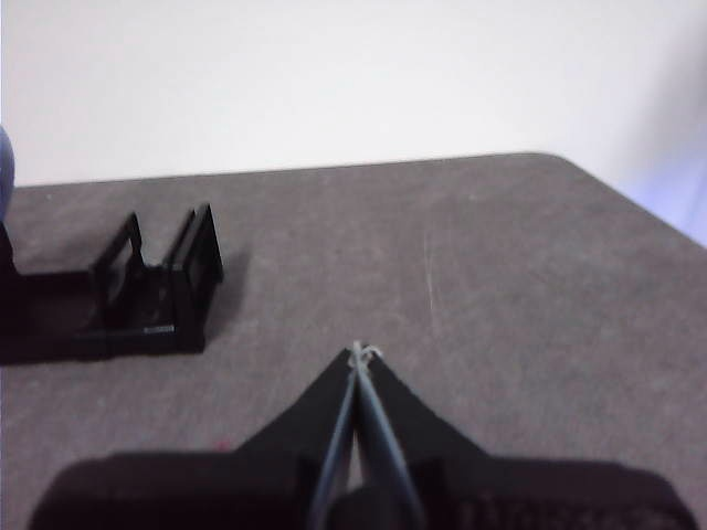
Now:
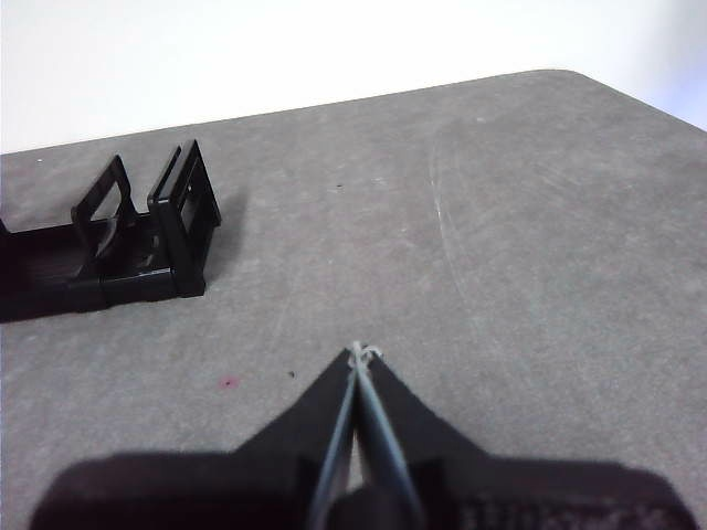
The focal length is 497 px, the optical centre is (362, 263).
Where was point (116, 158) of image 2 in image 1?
[132, 215]
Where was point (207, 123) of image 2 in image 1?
[215, 175]
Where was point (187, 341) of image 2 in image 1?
[184, 400]
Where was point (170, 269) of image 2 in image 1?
[173, 326]
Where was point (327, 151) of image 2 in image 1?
[328, 215]
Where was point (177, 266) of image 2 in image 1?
[179, 322]
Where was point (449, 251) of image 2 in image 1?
[437, 328]
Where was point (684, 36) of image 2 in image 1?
[666, 133]
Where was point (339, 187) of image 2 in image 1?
[338, 253]
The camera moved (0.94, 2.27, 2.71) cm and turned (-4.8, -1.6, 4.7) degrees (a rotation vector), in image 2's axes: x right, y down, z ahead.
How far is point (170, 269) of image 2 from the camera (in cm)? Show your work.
In image 1: (173, 326)
Lens distortion: small
Without the rotation = (173, 326) rotated by (4.8, 1.6, -4.7) degrees = (194, 298)
Parallax in y = 298 − 269 = 29 px
Pixels from centre = 298 − 263 = 35 px
Depth = (focal length × move down − pixels from centre × move ahead) / parallax = (497 × 2.27 − 35 × 2.71) / 29 = (1128.19 − 94.85) / 29 = 1033.34 / 29 = 35.6 cm
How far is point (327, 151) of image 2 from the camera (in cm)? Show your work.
In image 1: (328, 215)
Lens distortion: small
Without the rotation = (328, 215) rotated by (4.8, 1.6, -4.7) degrees = (336, 175)
Parallax in y = 175 − 151 = 24 px
Pixels from centre = 175 − 263 = -88 px
Depth = (focal length × move down − pixels from centre × move ahead) / parallax = (497 × 2.27 − (-88) × 2.71) / 24 = (1128.19 − (-238.48)) / 24 = 1366.67 / 24 = 56.9 cm
